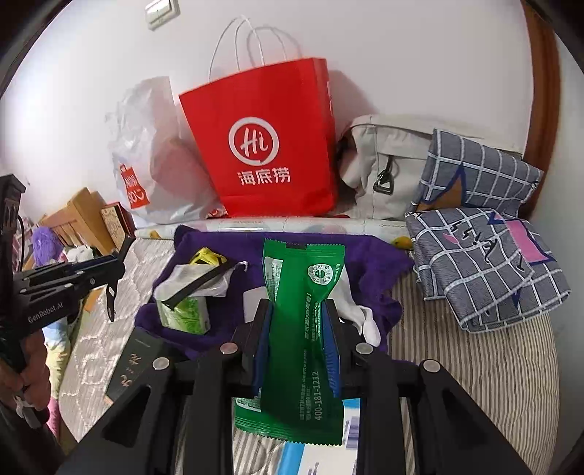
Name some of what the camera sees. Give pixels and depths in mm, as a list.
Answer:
- green packet (303, 329): 108 mm

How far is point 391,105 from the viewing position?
0.33 m

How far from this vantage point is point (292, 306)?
0.393 feet

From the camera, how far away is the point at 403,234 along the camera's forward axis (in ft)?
1.00

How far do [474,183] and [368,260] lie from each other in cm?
20.5

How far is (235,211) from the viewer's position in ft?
1.46

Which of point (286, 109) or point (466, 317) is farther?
point (286, 109)

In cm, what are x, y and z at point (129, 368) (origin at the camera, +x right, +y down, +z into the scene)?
(-20.0, 14.3, 18.5)

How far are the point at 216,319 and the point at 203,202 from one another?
263 mm

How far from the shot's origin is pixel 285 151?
0.33 m

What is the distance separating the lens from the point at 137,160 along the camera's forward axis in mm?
324

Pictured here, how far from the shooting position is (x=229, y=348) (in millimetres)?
71

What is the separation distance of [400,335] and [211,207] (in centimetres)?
42.8

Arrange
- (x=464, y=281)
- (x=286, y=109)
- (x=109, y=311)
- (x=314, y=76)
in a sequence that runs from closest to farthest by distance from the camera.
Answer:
(x=109, y=311) → (x=464, y=281) → (x=314, y=76) → (x=286, y=109)

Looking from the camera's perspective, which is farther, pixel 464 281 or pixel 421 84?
pixel 421 84

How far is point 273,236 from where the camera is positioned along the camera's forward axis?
13.63 inches

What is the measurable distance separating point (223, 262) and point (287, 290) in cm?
24.6

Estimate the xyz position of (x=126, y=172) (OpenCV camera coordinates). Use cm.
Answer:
(-35.4, -15.7, 35.0)
